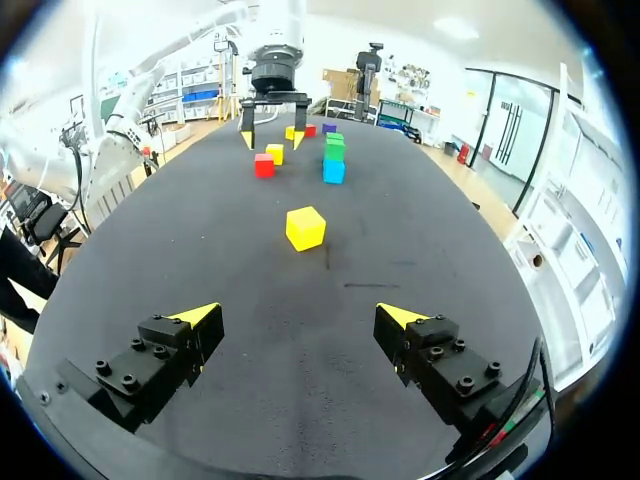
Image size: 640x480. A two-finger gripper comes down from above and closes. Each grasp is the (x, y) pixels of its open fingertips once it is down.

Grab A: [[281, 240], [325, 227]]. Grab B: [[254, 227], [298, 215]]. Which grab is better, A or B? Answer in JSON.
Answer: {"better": "A", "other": "misses"}

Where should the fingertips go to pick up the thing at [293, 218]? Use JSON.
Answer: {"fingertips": [[273, 244], [331, 223]]}

